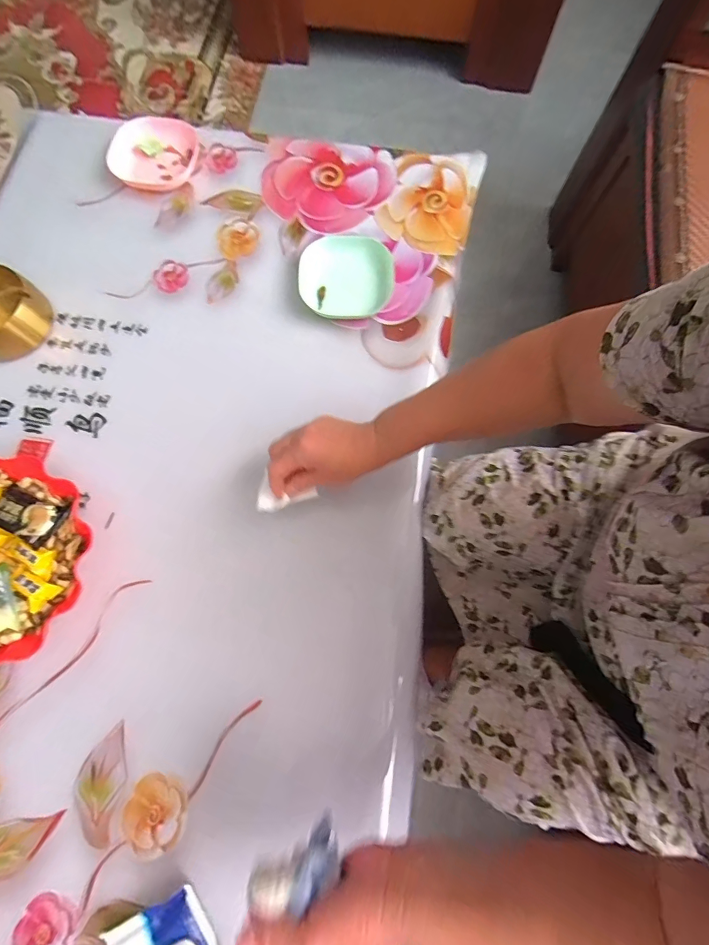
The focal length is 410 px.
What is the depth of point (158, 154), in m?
0.629
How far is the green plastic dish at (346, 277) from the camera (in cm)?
57.5
